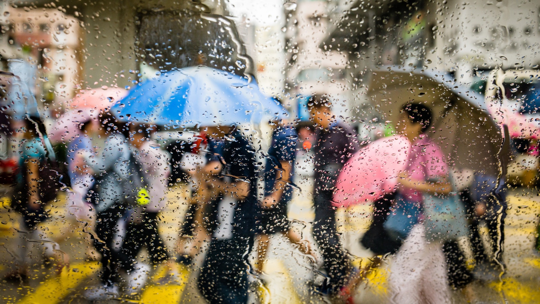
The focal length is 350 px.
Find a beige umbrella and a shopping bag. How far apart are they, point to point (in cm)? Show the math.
Beige umbrella: at (448, 114), depth ≈ 218.5 cm
Shopping bag: at (444, 217), depth ≈ 227.2 cm
Difference in the image plane ≈ 65.3 cm
Depth difference = 227.2 − 218.5 = 8.7 cm
Total distance = √(difference in the image plane² + depth difference²) = √(65.3² + 8.7²) = 65.9 cm
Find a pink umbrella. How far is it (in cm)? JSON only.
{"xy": [371, 171], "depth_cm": 220.3}
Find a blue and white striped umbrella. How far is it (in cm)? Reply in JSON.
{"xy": [197, 100], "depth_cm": 207.9}
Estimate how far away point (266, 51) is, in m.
2.064
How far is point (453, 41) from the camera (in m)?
2.108
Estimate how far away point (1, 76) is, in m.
2.003
